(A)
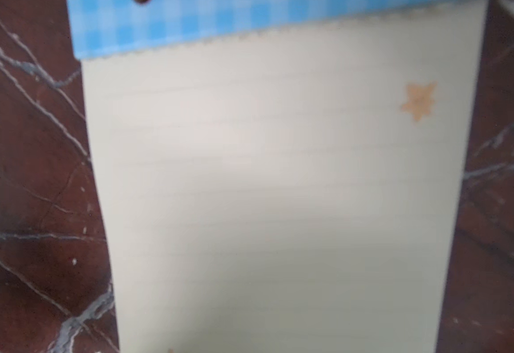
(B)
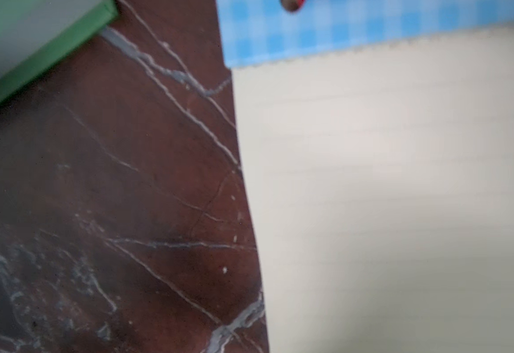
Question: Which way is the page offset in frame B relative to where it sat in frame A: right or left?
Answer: right

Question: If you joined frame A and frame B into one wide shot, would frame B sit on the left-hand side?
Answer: yes

